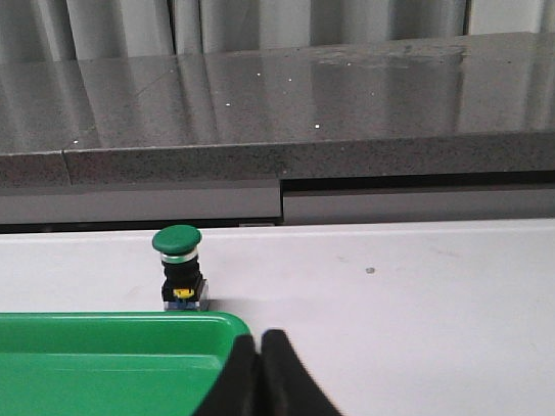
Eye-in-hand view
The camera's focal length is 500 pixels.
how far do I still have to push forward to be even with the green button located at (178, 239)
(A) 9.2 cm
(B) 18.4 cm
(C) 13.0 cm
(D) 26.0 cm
(D)
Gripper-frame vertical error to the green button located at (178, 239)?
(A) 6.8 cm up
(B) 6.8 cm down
(B)
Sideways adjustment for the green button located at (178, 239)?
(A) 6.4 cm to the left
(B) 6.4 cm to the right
(A)
